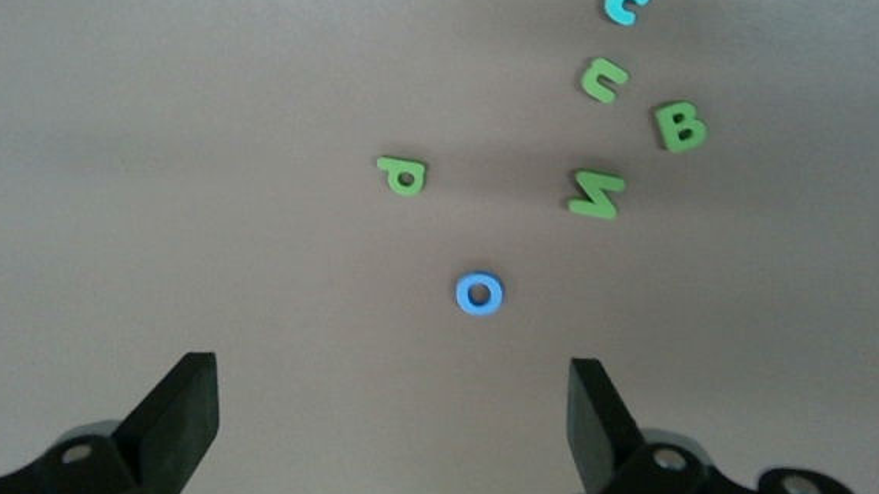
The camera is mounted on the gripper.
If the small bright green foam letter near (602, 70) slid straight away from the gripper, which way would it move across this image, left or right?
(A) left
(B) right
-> (B)
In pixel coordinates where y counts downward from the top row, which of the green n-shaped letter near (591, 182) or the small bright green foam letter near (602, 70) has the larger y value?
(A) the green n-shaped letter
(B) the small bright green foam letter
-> (A)
